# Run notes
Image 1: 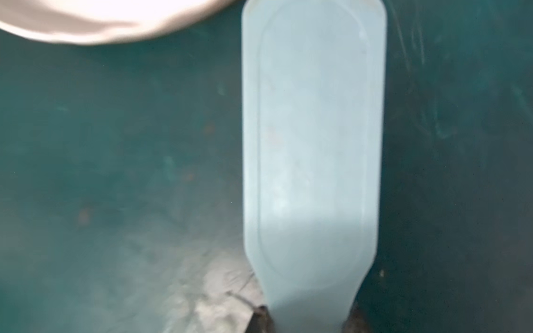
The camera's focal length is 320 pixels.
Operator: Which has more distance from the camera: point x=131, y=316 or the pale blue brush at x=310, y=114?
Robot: Point x=131, y=316.
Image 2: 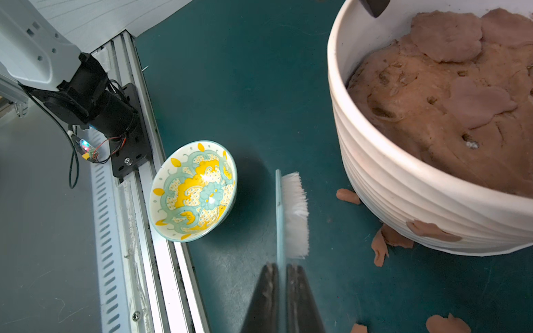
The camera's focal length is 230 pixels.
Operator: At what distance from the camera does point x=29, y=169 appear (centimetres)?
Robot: Roughly 49.3 centimetres.
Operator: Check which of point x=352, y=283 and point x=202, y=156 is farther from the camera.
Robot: Point x=202, y=156.
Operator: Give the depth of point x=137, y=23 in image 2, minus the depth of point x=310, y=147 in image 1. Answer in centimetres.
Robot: 51.0 centimetres.
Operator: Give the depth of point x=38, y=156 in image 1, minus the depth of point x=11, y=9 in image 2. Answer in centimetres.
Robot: -7.3 centimetres.
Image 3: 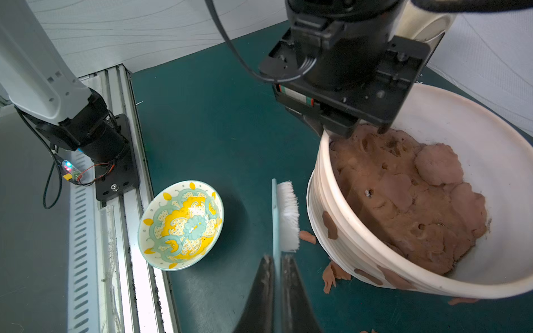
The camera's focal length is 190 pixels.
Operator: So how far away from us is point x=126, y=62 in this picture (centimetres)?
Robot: Roughly 56.0 centimetres.
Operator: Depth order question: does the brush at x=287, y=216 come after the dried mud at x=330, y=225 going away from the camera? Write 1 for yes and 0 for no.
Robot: 0
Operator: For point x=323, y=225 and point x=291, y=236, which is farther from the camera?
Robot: Point x=323, y=225.
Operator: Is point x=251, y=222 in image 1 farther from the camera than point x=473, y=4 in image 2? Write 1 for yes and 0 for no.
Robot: 0
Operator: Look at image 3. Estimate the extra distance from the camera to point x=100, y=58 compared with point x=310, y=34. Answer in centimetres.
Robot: Roughly 42.9 centimetres.
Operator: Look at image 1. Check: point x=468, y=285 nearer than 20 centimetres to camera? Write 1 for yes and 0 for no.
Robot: 1
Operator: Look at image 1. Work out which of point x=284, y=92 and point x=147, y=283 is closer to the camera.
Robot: Point x=284, y=92.
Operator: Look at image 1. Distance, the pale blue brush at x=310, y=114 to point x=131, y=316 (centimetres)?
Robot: Roughly 12.1 centimetres.
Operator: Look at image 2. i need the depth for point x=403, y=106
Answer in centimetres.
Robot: Roughly 18.4 centimetres.
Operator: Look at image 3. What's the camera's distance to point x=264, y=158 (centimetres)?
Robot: Roughly 39.8 centimetres.
